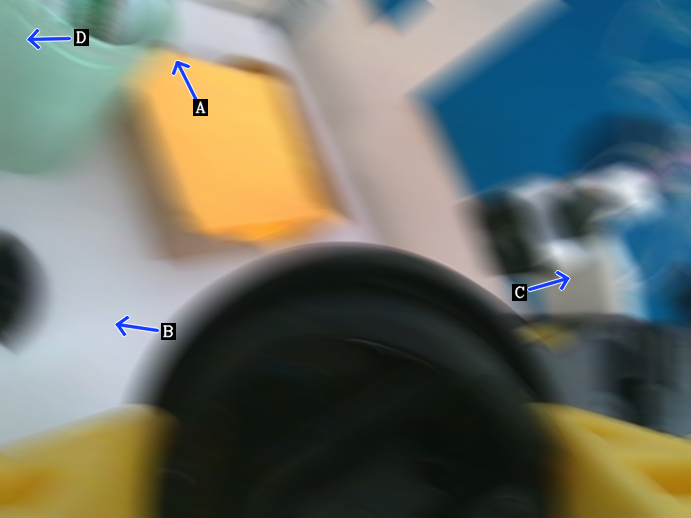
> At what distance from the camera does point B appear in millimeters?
384 millimeters
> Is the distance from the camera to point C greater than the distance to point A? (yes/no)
no
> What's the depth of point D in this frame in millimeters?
276 millimeters
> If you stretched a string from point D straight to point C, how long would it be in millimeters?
318 millimeters
